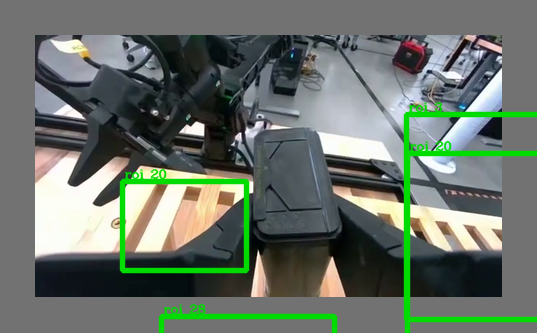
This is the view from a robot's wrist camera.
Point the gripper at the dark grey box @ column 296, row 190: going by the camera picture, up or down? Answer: Up
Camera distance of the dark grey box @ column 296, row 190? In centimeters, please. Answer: ~8.8 centimeters
